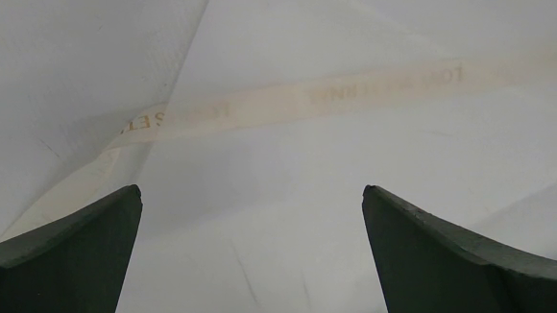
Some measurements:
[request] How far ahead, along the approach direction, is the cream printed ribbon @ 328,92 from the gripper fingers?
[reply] Approx. 109 mm.
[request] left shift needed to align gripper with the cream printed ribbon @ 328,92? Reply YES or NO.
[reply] NO.
